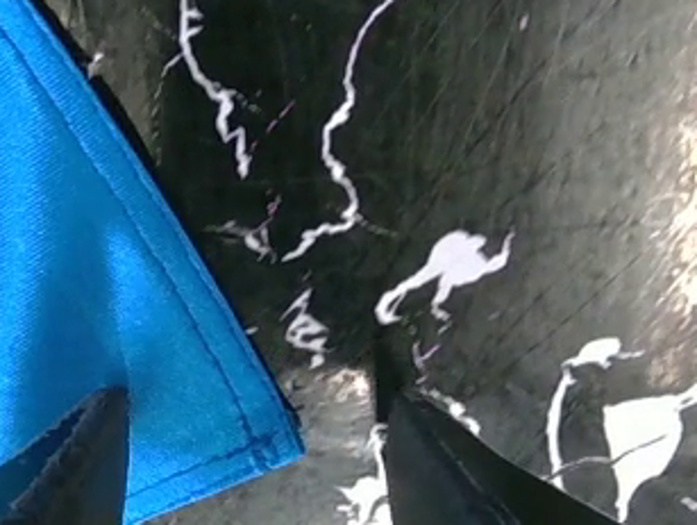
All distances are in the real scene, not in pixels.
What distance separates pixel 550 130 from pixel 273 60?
42 millimetres

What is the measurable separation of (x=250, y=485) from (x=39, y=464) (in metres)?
0.059

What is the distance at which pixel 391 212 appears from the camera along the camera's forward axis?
0.138 meters

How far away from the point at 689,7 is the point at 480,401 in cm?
6.8

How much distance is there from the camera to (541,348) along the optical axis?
15.0 cm

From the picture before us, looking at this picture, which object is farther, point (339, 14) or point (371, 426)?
point (371, 426)

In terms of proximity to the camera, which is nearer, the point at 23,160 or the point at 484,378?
the point at 23,160

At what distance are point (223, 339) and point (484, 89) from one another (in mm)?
56

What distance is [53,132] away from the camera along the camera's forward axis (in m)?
0.128

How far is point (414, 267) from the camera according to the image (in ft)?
0.466

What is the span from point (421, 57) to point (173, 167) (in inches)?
1.55

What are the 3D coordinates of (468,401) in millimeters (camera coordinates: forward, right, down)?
(153, 20, 24)

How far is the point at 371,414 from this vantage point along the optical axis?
0.501ft

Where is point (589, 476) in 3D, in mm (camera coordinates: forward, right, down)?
(161, 42, 38)

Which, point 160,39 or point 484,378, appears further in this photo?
point 484,378

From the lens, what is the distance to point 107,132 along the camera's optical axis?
129mm

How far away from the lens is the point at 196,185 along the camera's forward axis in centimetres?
13.4

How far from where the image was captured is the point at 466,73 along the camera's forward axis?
0.131 meters

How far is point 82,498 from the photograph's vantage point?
107 mm

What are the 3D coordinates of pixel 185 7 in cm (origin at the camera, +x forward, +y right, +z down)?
(12.4, -2.3, -3.5)

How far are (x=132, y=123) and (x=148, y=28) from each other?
0.046 ft
